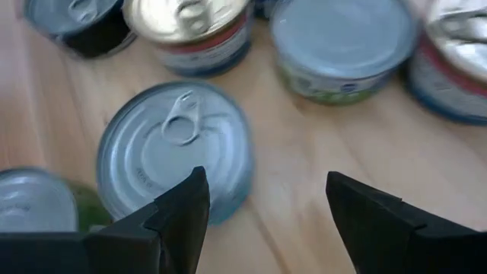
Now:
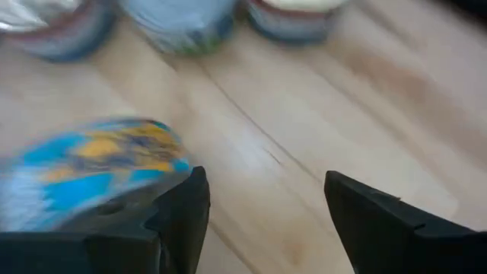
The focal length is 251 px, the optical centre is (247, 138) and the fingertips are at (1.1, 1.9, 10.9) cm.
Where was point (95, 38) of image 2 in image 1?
[227, 60]
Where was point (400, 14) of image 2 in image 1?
out of view
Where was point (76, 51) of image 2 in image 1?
[203, 68]
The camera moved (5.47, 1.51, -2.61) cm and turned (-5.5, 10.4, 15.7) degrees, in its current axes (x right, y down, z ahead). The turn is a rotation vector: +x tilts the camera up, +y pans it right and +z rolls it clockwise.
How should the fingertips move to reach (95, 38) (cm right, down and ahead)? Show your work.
Same point in image 1: (227, 60)
Lens distortion: small
Without the rotation = (227, 60) rotated by (5.5, -10.4, -15.7) degrees = (153, 45)
Disparity in x = 153 − 95 = 58 px
Pixels from centre = 153 − 247 = -94 px
Depth = (focal length × move right − pixels from centre × move ahead) ÷ disparity = (251 × 5.47 − (-94) × (-2.61)) ÷ 58 = (1372.97 − 245.34) ÷ 58 = 1127.63 ÷ 58 = 19.4 cm
Right of the camera ≈ -12.0 cm
Down from the camera ≈ -7.8 cm
Offset = (right, down, depth) − fingertips = (-12.0, -7.8, 19.4) − (1.1, 1.9, 10.9) = (-13.1, -9.7, 8.5) cm
Between the fingers? no
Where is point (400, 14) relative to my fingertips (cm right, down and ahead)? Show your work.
Same point in image 1: out of view, so can't triangulate
Depth ≈ 19.6 cm
Right of the camera ≈ 12.1 cm
Down from the camera ≈ -9.8 cm
Offset = (right, down, depth) − fingertips = (12.1, -9.8, 19.6) − (1.1, 1.9, 10.9) = (11.0, -11.7, 8.7) cm
Between the fingers? no
